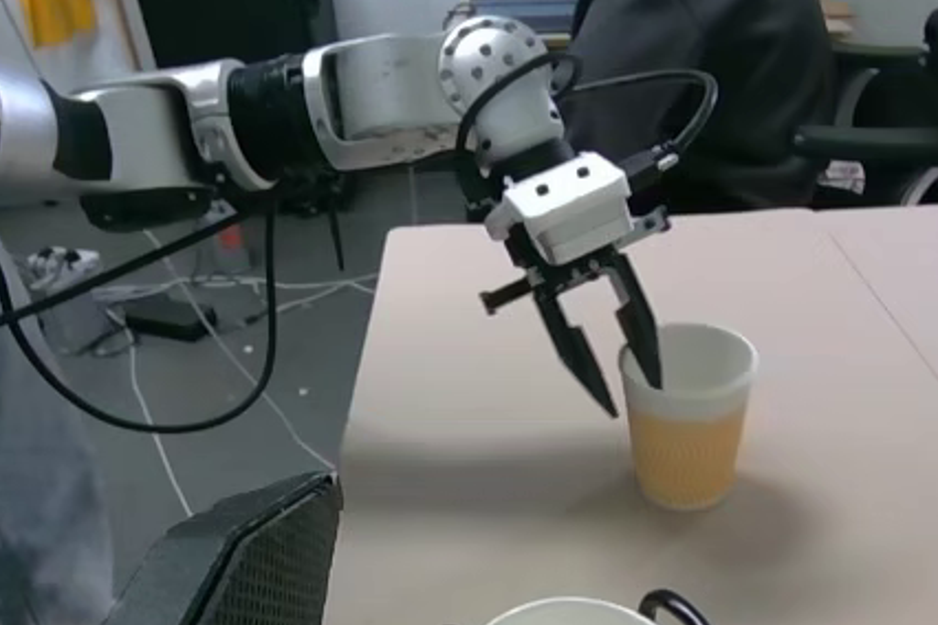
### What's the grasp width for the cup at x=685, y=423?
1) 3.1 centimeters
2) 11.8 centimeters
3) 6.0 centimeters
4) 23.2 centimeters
3

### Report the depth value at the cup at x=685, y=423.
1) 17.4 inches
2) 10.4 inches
1

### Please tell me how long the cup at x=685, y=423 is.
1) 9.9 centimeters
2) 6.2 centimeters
1

